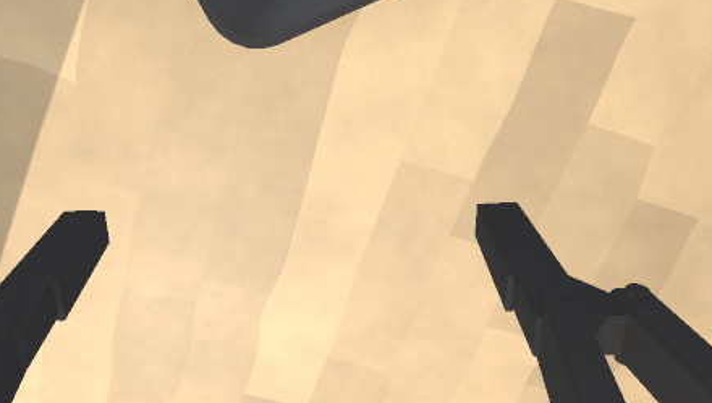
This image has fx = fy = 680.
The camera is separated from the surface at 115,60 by ten inches.
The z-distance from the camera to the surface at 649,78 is ten inches.
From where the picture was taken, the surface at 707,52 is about ten inches away.
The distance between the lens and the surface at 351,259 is eleven inches.
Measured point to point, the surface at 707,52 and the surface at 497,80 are three inches apart.
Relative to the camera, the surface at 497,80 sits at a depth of ten inches.
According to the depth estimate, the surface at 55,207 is eleven inches from the camera.
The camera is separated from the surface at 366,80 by ten inches.
